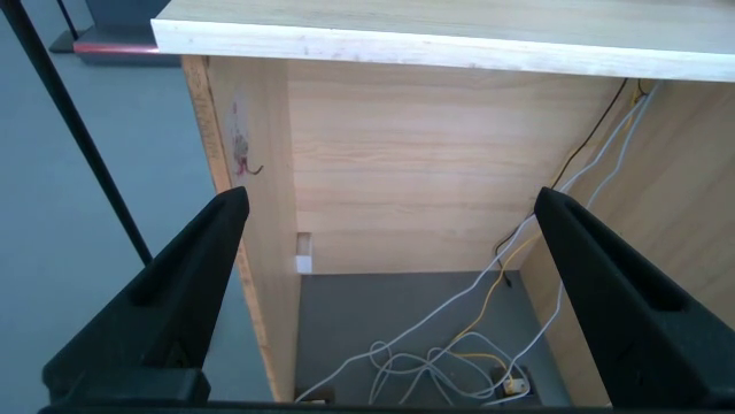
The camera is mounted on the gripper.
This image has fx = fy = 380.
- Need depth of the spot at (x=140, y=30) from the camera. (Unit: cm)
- 198.1 centimeters.
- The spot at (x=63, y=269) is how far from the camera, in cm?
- 125.0 centimeters.
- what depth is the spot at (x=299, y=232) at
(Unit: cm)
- 105.1 centimeters.
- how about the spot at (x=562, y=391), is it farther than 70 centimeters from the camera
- Yes.
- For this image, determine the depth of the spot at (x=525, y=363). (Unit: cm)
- 110.7 centimeters.
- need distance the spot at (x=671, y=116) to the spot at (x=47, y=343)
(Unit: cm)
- 163.2 centimeters.
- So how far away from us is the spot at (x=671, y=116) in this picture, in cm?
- 75.3 centimeters.
